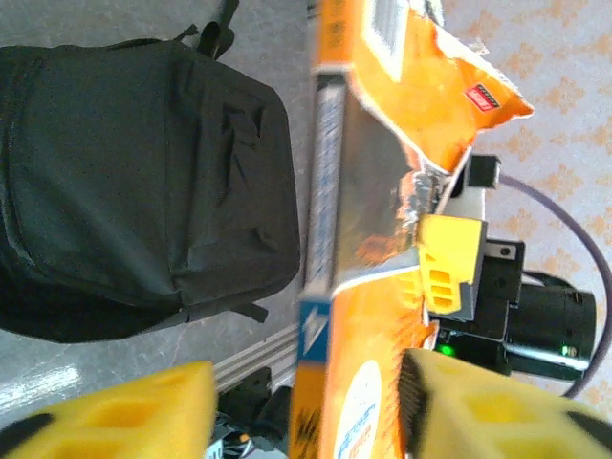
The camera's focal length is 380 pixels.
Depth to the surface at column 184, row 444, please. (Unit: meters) about 0.071 meters
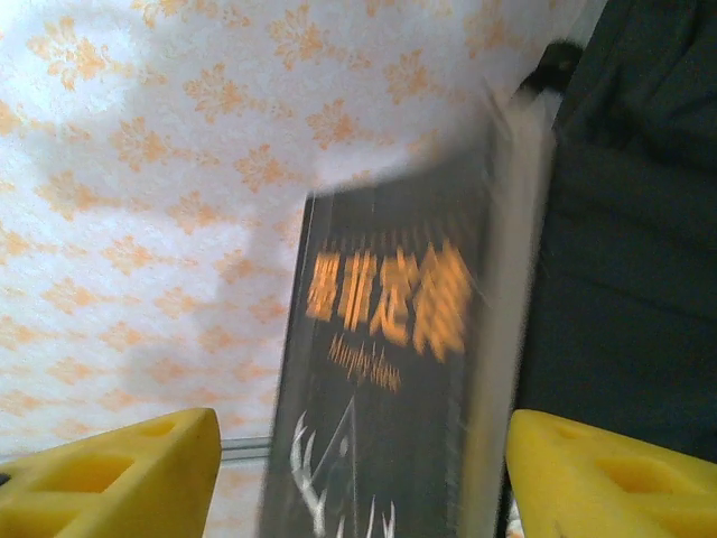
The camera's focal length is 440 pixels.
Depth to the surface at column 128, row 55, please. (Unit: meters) about 0.383 meters
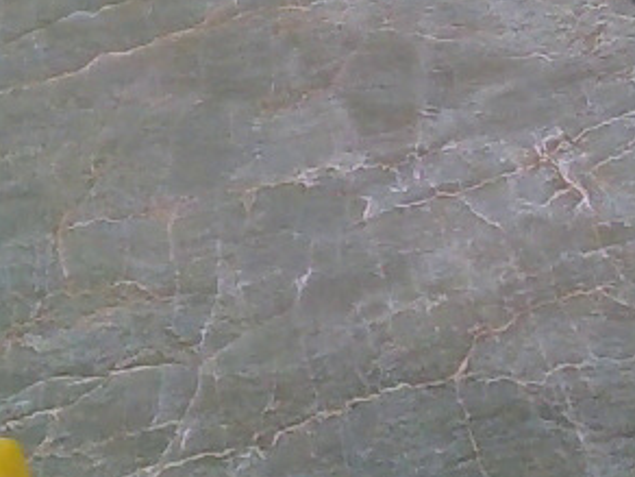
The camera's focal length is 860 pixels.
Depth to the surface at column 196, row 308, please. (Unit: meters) about 0.192 meters
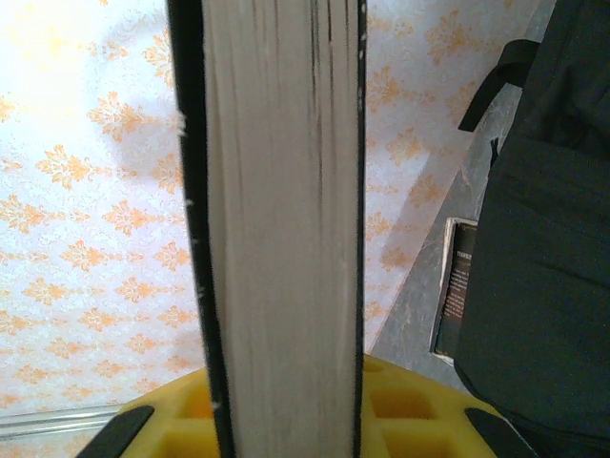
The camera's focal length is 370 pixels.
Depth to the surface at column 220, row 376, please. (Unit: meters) about 0.056 meters
